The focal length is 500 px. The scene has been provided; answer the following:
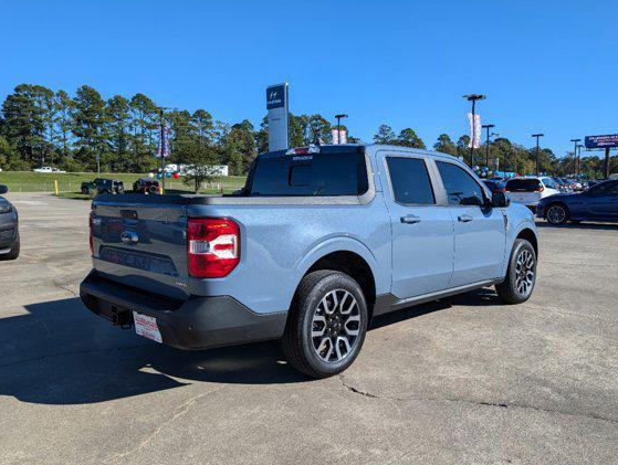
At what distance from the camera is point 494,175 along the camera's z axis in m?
71.0

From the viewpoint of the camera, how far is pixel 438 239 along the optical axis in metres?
4.59

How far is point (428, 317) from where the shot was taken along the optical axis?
17.7 ft

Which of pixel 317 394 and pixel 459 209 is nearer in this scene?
pixel 317 394

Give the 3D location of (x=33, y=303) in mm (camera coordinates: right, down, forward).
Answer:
(-3310, 851, 6042)

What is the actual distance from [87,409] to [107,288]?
91 cm

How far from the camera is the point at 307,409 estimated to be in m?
3.22

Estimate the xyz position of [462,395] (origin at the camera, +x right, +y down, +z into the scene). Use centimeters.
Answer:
(104, 111, 340)

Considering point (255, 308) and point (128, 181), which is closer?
point (255, 308)

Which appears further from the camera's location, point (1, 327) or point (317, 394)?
point (1, 327)

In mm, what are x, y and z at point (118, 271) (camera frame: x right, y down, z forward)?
(-1448, 295, 3825)

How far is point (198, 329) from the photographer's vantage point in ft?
9.88

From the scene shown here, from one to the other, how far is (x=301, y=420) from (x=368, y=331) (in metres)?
1.91

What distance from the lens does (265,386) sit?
11.8 ft

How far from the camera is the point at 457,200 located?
5.02 meters

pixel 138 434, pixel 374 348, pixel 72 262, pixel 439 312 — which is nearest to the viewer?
pixel 138 434

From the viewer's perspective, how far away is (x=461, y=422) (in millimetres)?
3034

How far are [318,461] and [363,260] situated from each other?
64.4 inches

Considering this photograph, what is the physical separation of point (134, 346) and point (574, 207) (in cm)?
1588

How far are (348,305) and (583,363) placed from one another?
1.98 metres

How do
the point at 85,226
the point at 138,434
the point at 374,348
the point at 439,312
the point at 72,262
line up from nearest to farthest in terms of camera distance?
the point at 138,434 < the point at 374,348 < the point at 439,312 < the point at 72,262 < the point at 85,226

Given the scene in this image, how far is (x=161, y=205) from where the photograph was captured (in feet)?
10.7

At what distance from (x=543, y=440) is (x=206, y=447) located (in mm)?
1895
